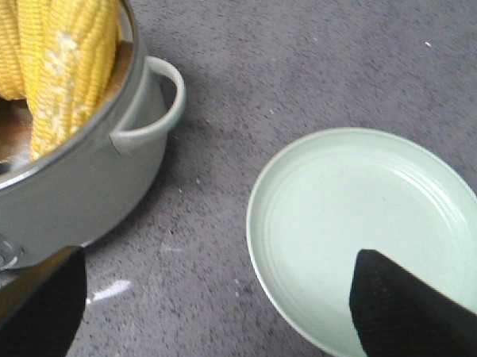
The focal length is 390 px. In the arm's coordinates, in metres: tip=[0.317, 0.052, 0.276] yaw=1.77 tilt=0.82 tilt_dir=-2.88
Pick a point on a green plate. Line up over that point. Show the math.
Green plate: at (345, 190)
Going straight down, the gripper lands at: (235, 334)
Error right in the picture ≈ 0.101 m
Error up in the picture ≈ 0.122 m
Picture right, in the arm's axes = (cos(yaw), sin(yaw)) = (cos(1.77), sin(1.77)) = (-0.198, 0.980)
Picture up, in the arm's axes = (-sin(yaw), cos(yaw)) = (-0.980, -0.198)
Move = error right · picture right + error up · picture up = 0.101 · (-0.198, 0.980) + 0.122 · (-0.980, -0.198) = (-0.140, 0.075) m
New position = tip + move = (0.317, 0.052) + (-0.140, 0.075) = (0.177, 0.127) m
Length of the move = √((-0.140)² + 0.075²) = 0.159 m
Lined up already (within 0.02 m)? 0.159 ≥ 0.02, so no
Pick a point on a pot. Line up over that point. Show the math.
Pot: at (65, 198)
Going straight down, the gripper lands at: (235, 334)
Error right in the picture ≈ -0.110 m
Error up in the picture ≈ 0.075 m
Picture right, in the arm's axes = (cos(yaw), sin(yaw)) = (cos(1.77), sin(1.77)) = (-0.198, 0.980)
Picture up, in the arm's axes = (-sin(yaw), cos(yaw)) = (-0.980, -0.198)
Move = error right · picture right + error up · picture up = -0.110 · (-0.198, 0.980) + 0.075 · (-0.980, -0.198) = (-0.052, -0.123) m
New position = tip + move = (0.317, 0.052) + (-0.052, -0.123) = (0.265, -0.071) m
Length of the move = √((-0.052)² + (-0.123)²) = 0.134 m
Lined up already (within 0.02 m)? 0.134 ≥ 0.02, so no
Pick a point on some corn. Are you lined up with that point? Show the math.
Corn: at (77, 63)
Going straight down, the gripper lands at: (235, 334)
Error right in the picture ≈ -0.101 m
Error up in the picture ≈ 0.155 m
Picture right, in the arm's axes = (cos(yaw), sin(yaw)) = (cos(1.77), sin(1.77)) = (-0.198, 0.980)
Picture up, in the arm's axes = (-sin(yaw), cos(yaw)) = (-0.980, -0.198)
Move = error right · picture right + error up · picture up = -0.101 · (-0.198, 0.980) + 0.155 · (-0.980, -0.198) = (-0.132, -0.130) m
New position = tip + move = (0.317, 0.052) + (-0.132, -0.130) = (0.185, -0.078) m
Length of the move = √((-0.132)² + (-0.130)²) = 0.185 m
Lined up (within 0.02 m)? 0.185 ≥ 0.02, so no
